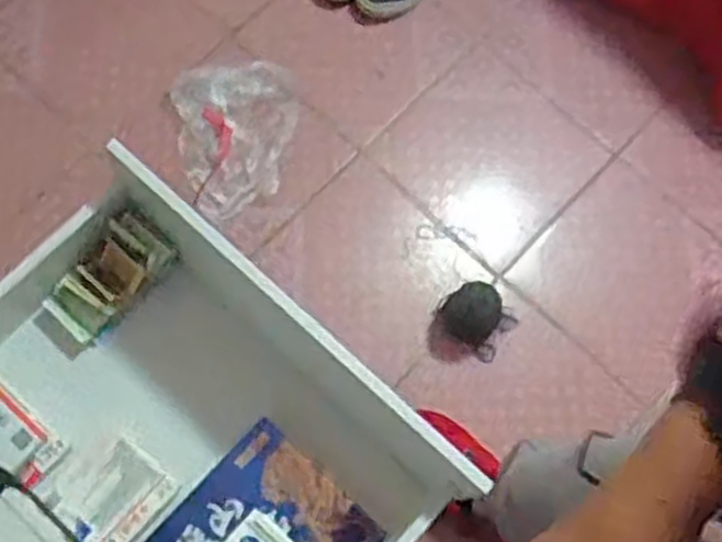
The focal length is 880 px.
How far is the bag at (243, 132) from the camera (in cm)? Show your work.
Endpoints: (220, 64), (220, 224)
Real size ≈ 25.6 cm
Apparent size = 224 - 64 = 160 px
Depth = focal length × real size / apparent size = 880 × 25.6 / 160 = 140.8 cm
